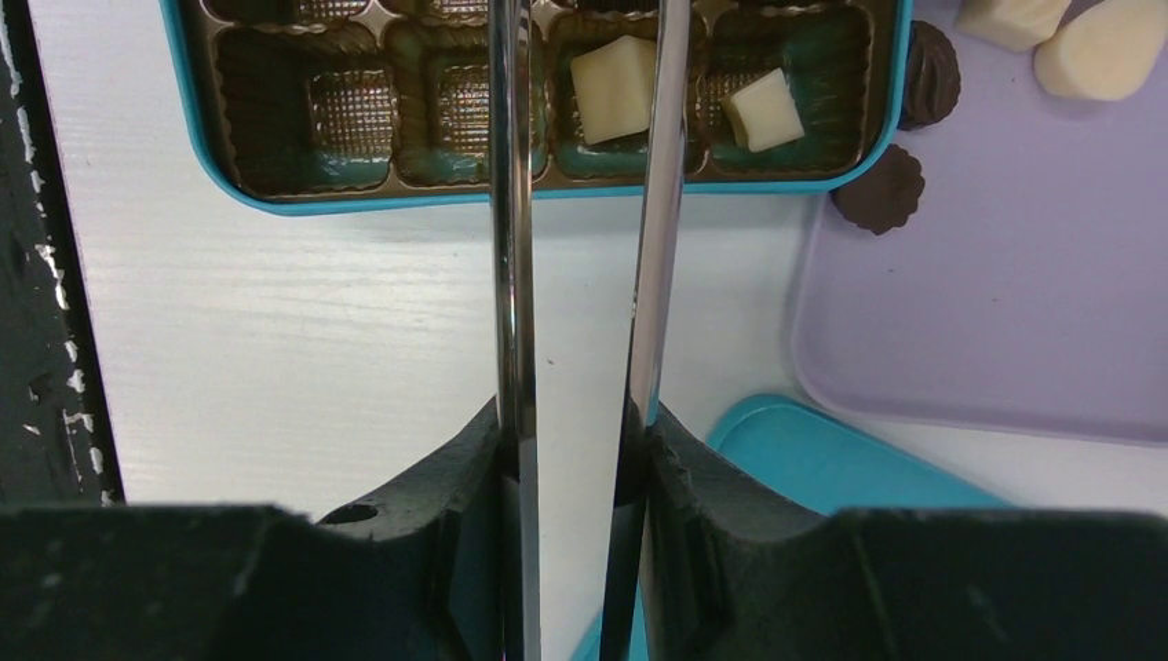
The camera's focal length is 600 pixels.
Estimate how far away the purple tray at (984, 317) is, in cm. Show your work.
Actual size ≈ 14.0 cm
Edge pixels: (976, 425), (1011, 52)
Size in the image = sqrt((1011 - 976)^2 + (425 - 52)^2) = 375 px
Distance from the camera = focal length * actual size / size in the image = 600 * 14.0 / 375 = 22.4 cm
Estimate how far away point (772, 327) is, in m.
0.229
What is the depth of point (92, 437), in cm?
23.3
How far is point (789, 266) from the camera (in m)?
0.222
